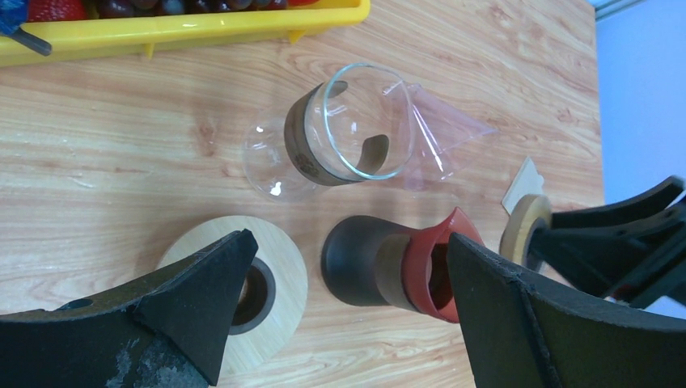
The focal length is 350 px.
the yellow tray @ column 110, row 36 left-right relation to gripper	left
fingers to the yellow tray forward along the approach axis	11.8 cm
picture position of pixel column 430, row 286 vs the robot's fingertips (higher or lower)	lower
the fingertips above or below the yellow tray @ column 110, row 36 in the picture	below
